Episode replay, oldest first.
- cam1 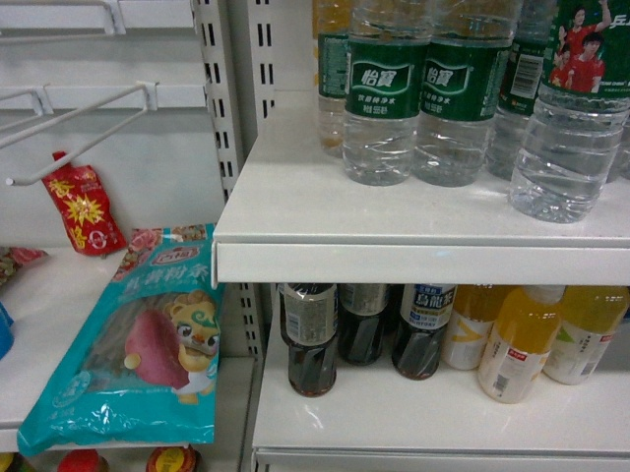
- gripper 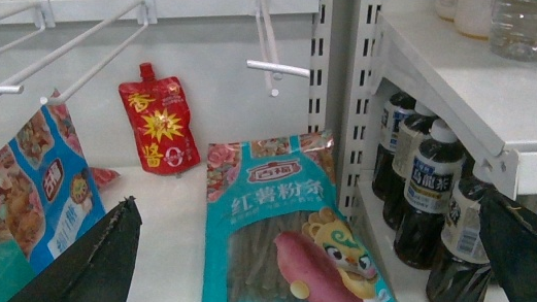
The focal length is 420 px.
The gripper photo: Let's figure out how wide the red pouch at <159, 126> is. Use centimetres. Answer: around 9 centimetres
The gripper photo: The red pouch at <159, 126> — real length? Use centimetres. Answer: around 18 centimetres
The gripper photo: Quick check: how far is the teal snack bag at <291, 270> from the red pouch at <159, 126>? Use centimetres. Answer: around 31 centimetres
